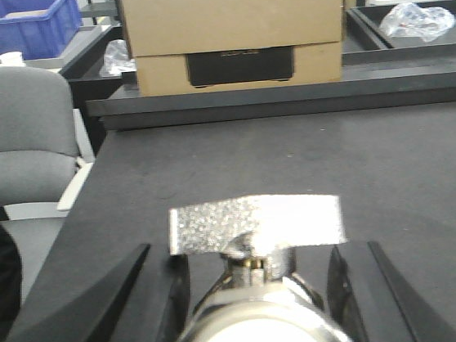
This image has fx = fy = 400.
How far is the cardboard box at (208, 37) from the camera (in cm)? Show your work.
Physical size: about 47.1 cm
Endpoints: (127, 44), (343, 27)
Apparent size = sqrt((343 - 127)^2 + (44 - 27)^2) = 217 px
Distance = focal length * physical size / apparent size = 400 * 47.1 / 217 = 86.8 cm
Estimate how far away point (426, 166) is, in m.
0.77
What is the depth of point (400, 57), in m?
1.20
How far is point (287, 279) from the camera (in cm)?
9.2
